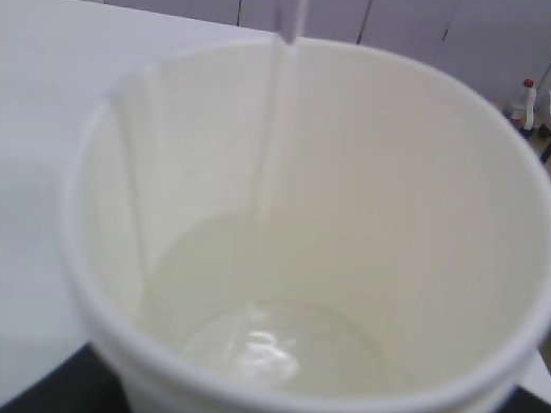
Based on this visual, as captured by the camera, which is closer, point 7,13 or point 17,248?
point 17,248

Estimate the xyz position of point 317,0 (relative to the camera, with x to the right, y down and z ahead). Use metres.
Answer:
(0.106, -0.517, 1.302)

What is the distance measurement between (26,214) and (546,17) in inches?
62.62

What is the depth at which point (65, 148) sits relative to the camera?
27.2 centimetres

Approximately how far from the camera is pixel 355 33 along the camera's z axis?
1.385 meters

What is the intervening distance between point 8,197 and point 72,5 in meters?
0.229

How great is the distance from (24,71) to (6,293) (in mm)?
177

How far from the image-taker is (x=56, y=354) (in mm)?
184

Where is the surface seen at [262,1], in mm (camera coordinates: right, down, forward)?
(-29, -469, 1183)

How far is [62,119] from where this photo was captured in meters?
0.290

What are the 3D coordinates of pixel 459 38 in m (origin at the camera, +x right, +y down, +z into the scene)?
(0.512, -0.468, 1.457)

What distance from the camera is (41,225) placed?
0.228 metres

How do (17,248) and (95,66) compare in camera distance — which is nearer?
(17,248)

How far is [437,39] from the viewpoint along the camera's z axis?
57.00 inches

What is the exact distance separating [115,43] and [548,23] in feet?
4.800

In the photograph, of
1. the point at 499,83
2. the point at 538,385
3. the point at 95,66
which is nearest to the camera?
the point at 538,385

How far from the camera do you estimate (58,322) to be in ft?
0.635

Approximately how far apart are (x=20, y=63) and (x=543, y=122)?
1.687 m

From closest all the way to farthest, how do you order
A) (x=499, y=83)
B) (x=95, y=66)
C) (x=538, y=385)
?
(x=538, y=385)
(x=95, y=66)
(x=499, y=83)

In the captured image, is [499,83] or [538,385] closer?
[538,385]

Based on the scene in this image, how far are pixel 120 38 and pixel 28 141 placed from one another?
0.143 metres

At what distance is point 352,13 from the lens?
4.401 feet

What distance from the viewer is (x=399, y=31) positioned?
1.405 meters
